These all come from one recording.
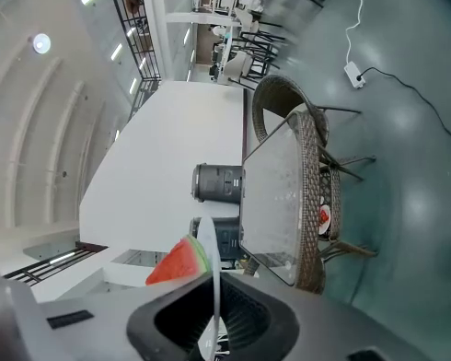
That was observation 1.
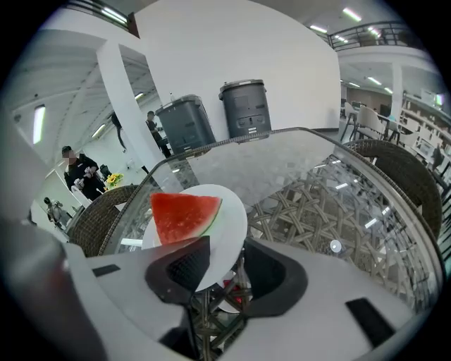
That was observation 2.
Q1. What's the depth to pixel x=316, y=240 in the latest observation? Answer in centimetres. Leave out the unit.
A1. 9.7

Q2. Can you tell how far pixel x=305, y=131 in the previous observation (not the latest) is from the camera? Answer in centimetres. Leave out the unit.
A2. 42.4

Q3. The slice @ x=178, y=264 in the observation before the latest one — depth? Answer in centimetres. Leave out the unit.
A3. 11.0

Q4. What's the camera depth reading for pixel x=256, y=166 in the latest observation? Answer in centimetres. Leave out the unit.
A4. 23.3

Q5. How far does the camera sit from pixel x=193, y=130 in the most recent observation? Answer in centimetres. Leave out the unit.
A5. 120.0

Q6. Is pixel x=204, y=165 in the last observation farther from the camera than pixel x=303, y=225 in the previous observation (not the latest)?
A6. No.

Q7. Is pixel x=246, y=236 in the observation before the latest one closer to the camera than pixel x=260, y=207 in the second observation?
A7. No.

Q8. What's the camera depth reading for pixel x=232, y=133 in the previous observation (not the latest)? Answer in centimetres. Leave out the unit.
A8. 305.0

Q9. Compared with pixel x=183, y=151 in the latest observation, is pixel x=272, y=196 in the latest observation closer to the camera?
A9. Yes.

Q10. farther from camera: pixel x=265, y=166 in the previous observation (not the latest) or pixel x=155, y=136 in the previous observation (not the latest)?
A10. pixel x=155, y=136 in the previous observation (not the latest)

